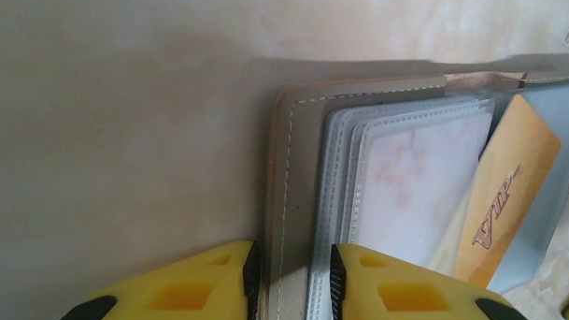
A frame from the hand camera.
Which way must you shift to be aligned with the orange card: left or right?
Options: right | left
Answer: right
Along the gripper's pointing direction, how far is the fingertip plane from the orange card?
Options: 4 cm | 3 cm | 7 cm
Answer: 4 cm
